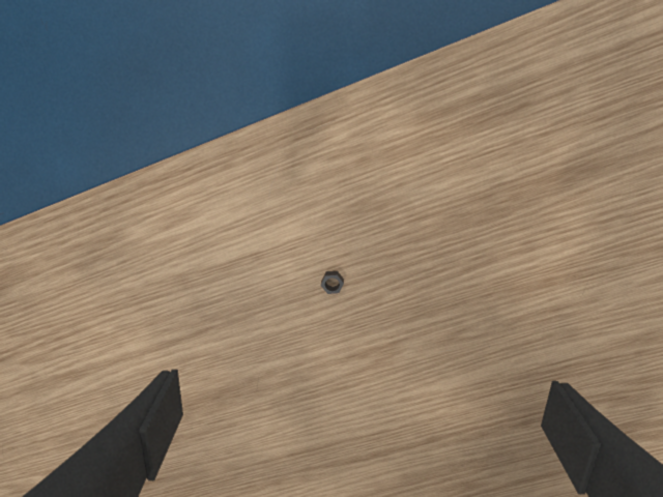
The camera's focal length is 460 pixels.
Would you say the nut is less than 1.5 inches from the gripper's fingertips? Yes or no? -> no
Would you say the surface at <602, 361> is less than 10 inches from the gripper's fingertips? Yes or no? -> yes
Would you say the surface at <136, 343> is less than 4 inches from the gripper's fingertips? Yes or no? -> no
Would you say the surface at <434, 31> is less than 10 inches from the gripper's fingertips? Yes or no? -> yes
